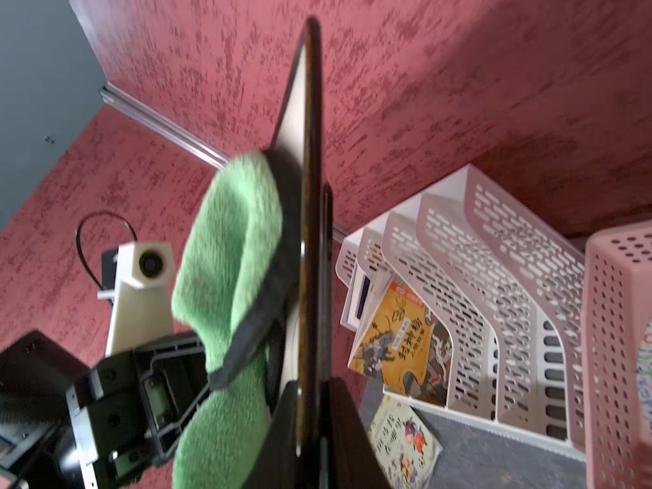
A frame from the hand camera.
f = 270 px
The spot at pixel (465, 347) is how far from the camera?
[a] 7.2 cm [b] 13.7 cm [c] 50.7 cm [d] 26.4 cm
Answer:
c
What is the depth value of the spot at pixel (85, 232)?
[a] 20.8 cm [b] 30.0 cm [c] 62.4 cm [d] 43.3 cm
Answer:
c
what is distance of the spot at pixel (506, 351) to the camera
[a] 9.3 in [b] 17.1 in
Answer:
b
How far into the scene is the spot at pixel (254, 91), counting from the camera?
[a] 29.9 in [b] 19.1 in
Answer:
b
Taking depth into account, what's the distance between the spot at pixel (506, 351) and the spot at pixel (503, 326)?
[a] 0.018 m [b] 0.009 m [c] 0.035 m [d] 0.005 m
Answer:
c
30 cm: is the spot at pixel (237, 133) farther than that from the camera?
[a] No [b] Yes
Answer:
b
